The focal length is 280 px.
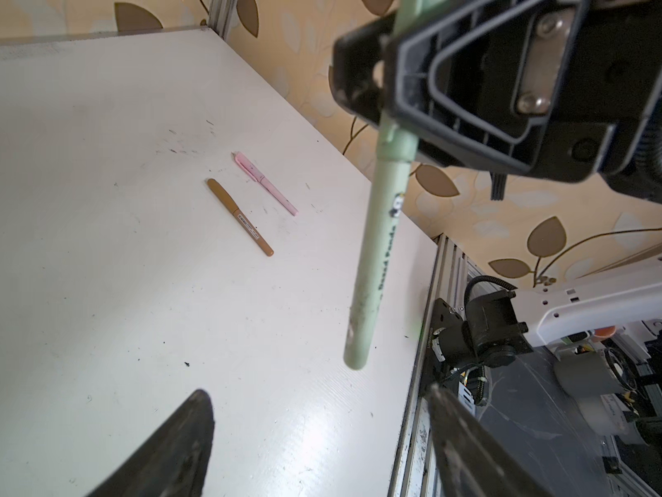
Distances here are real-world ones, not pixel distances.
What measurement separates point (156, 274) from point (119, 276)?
34 millimetres

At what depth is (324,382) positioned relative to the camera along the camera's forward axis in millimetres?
357

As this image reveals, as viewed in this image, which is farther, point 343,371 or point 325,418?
point 343,371

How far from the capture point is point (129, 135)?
0.376 m

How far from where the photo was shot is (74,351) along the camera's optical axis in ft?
0.799

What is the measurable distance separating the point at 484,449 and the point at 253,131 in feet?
1.801

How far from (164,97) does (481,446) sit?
55.7cm

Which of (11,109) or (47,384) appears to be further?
(11,109)

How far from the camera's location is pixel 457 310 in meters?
0.587

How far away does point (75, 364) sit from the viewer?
240mm

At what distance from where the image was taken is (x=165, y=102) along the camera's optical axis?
44.1 centimetres

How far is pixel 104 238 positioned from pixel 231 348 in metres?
0.182

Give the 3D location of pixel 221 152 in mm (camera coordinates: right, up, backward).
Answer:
(-182, 148, -451)

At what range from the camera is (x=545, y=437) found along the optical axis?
1.763 ft

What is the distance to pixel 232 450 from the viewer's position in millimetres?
272

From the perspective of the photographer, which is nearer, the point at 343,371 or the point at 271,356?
the point at 271,356

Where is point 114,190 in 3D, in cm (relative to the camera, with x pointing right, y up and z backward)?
(-26.5, 6.6, -33.0)
